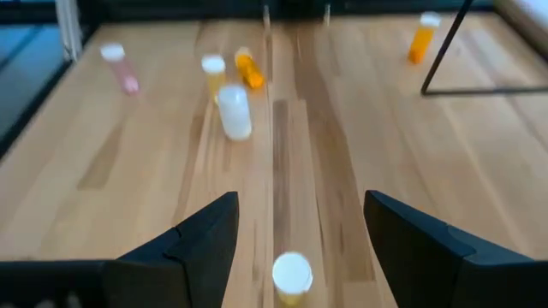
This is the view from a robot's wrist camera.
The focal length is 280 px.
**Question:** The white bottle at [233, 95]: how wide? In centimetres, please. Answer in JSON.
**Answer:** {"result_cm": 3.2}

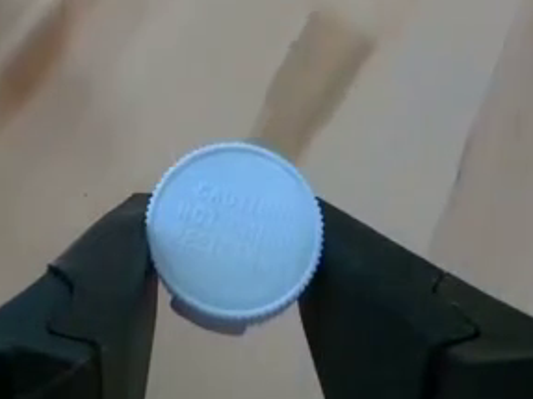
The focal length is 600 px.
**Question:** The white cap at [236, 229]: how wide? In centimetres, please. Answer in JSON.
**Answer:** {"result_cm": 2.6}

